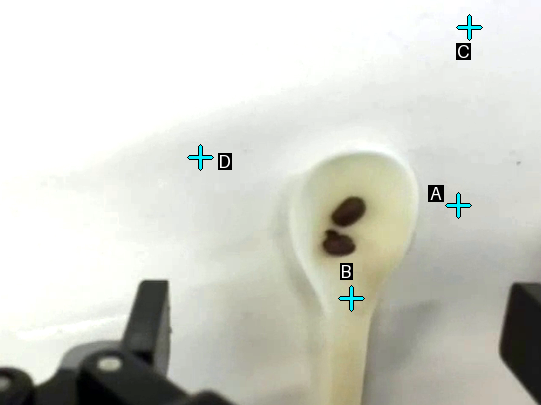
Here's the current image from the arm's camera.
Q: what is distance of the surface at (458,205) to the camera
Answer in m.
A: 0.192 metres.
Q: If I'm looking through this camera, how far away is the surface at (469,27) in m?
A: 0.175 metres.
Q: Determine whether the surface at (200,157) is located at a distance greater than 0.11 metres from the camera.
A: Yes.
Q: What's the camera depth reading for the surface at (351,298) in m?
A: 0.192 metres.
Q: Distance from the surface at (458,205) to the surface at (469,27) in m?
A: 0.050 metres.
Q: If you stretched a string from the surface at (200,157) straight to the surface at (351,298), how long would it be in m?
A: 0.063 metres.
